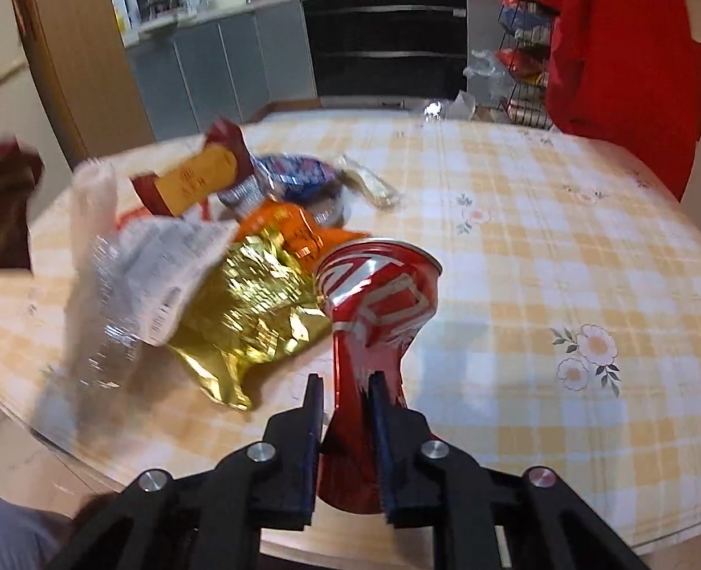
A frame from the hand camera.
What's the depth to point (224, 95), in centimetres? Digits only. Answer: 161.0
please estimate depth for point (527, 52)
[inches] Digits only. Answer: 40.6
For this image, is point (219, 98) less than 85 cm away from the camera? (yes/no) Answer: no
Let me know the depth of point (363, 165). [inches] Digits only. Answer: 17.2
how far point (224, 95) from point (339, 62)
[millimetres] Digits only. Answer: 706
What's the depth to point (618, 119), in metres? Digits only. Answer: 0.431
